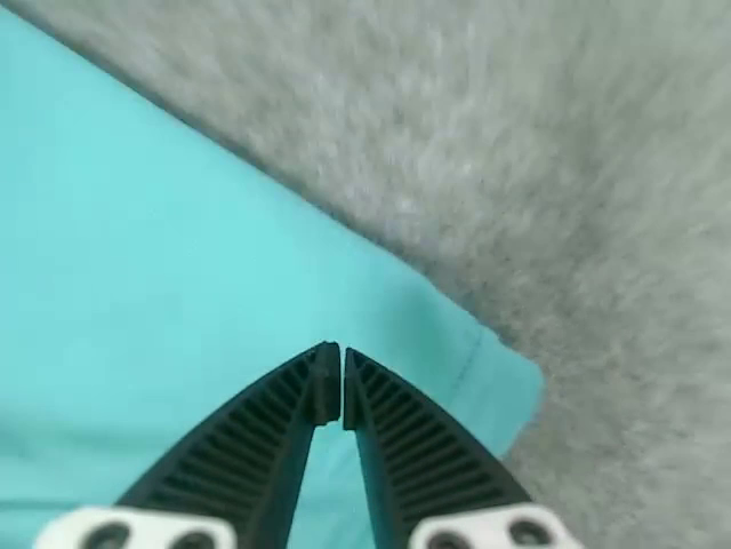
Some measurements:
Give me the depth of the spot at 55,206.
6.4 inches
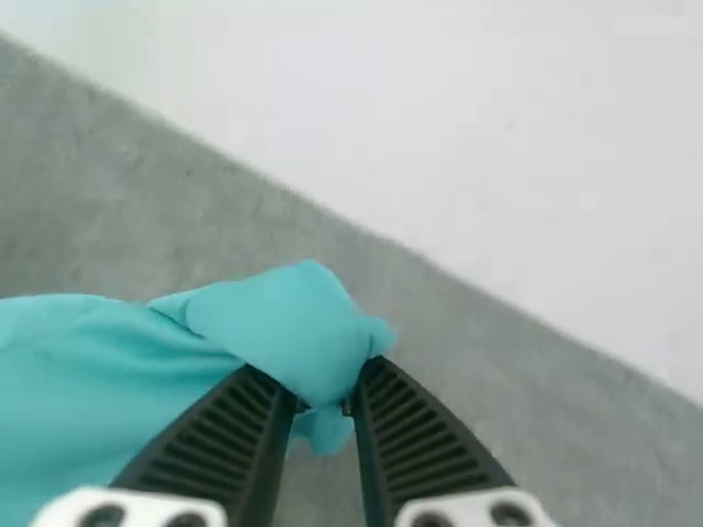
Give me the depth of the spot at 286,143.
12.9 inches
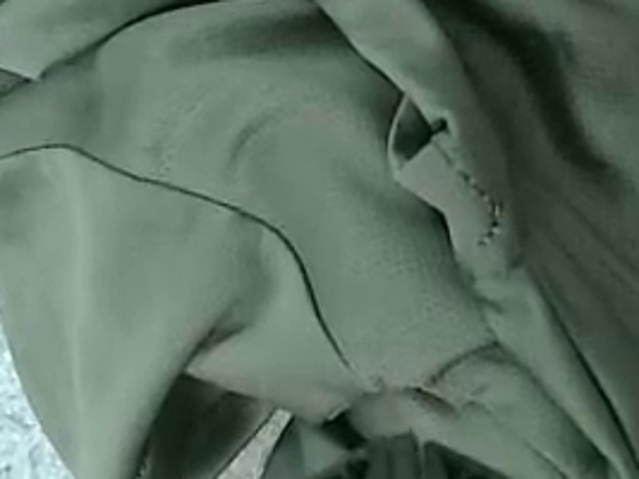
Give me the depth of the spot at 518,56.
7.6 inches
